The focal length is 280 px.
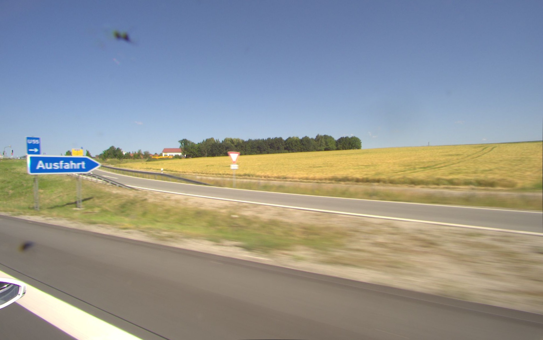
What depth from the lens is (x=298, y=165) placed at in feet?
206

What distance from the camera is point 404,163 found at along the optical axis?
50304 millimetres

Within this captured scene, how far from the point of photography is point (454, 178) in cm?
2694

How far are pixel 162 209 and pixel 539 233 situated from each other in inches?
515

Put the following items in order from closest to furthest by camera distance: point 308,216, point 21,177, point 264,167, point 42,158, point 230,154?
point 308,216, point 42,158, point 230,154, point 21,177, point 264,167

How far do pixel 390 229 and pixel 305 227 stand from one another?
229 cm

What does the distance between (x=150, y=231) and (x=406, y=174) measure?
31.4 m

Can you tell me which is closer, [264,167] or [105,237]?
[105,237]

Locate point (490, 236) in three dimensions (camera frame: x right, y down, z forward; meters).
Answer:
(4.86, 1.30, 6.17)

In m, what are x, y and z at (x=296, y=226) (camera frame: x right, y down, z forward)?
(0.75, 1.49, 8.41)

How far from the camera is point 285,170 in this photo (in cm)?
5009

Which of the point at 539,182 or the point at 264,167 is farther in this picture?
the point at 264,167

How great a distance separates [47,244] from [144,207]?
302 inches

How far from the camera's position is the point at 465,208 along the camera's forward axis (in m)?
11.4

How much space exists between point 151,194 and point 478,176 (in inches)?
1226

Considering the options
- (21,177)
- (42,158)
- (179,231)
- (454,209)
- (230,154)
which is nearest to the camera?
(179,231)

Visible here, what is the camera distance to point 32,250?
19.1 ft

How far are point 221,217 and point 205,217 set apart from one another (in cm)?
82

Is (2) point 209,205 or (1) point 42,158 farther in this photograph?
(1) point 42,158

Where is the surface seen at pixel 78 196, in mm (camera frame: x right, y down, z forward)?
(-13508, 1412, 19383)

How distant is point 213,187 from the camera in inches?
899

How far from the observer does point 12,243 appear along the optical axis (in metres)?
6.43

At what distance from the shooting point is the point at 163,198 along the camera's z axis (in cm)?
1445
